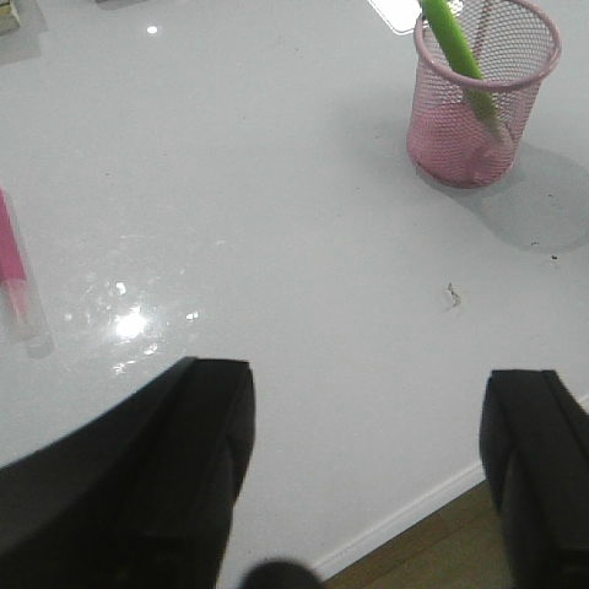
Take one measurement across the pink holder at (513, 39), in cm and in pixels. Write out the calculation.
True size ≈ 7.6 cm
Edges: (415, 89), (535, 96)
Size in the image = √((535 − 415)² + (96 − 89)²) = 120 px
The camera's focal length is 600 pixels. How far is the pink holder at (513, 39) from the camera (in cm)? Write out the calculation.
Distance = focal length × true size / size in the image = 600 × 7.6 / 120 = 38.0 cm
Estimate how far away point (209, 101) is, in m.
0.472
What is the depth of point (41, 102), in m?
0.467
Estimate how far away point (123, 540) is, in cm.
7.6
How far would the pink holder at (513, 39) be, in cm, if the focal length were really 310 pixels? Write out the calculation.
Distance = focal length × true size / size in the image = 310 × 7.6 / 120 = 19.6 cm
